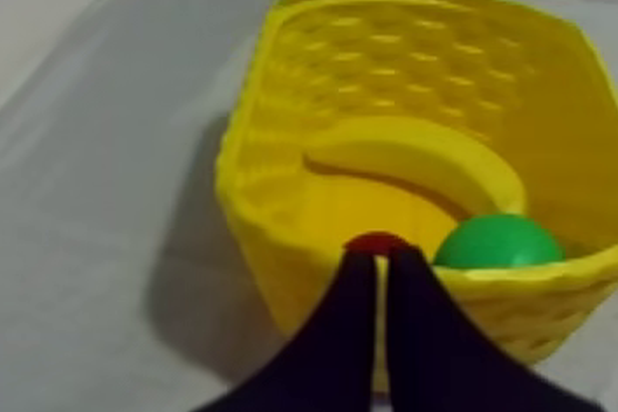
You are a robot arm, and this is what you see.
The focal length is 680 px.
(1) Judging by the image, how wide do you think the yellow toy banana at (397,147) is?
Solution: Something like 4.2 centimetres.
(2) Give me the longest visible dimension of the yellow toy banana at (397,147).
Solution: Looks like 13.2 centimetres.
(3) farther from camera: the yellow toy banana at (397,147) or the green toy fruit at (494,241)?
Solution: The yellow toy banana is deeper.
